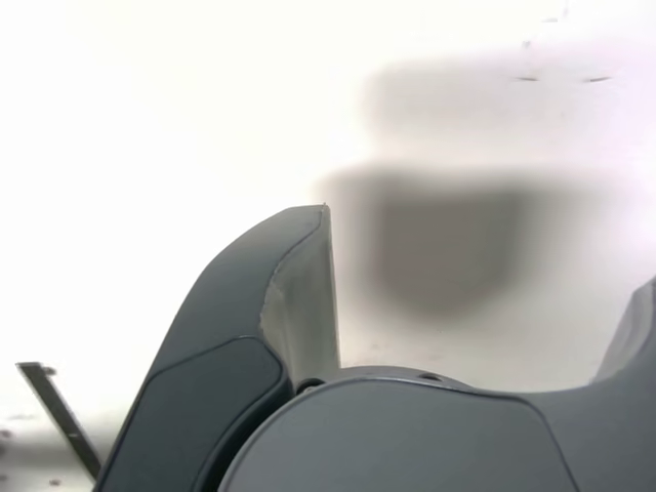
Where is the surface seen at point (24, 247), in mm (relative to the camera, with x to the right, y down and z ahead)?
(-191, 1, 252)

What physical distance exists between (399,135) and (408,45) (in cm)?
4.2

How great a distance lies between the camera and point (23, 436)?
341 mm

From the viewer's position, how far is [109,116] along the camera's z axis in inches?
8.26

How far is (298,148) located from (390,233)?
0.230 feet

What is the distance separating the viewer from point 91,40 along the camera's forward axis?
0.194 metres

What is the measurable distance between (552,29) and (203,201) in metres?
0.193

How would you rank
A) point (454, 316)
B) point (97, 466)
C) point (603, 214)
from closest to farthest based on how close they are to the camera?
point (603, 214) → point (454, 316) → point (97, 466)

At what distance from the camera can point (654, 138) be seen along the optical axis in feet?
0.643

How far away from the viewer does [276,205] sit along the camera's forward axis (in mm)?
227

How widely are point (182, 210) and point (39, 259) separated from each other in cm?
10.8

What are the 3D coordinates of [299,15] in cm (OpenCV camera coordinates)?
(-1.2, -10.6, 18.3)

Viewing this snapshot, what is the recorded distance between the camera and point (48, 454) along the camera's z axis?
35.1 centimetres

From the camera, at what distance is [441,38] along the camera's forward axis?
0.183 meters

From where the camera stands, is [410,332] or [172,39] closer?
[172,39]

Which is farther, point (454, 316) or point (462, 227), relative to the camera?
point (454, 316)

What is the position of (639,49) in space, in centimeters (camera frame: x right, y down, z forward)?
(14.2, -8.9, 17.9)

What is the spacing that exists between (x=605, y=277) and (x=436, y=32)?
0.558 ft

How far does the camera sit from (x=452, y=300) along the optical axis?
0.247 metres

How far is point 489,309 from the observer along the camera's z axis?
0.815ft

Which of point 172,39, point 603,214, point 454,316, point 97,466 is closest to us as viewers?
point 172,39

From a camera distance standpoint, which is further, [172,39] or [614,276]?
[614,276]

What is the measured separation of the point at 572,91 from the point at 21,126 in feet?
0.935
